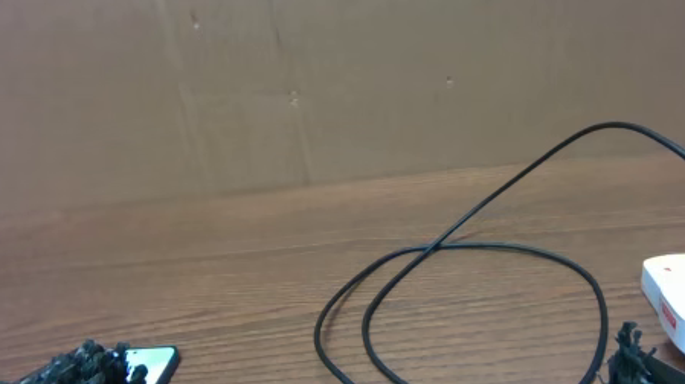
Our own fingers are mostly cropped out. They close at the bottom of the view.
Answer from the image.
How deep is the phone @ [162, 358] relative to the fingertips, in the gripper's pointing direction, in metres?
0.218 metres
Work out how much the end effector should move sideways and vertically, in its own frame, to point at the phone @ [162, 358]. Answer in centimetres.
16.1 centimetres to the left; 20.5 centimetres down
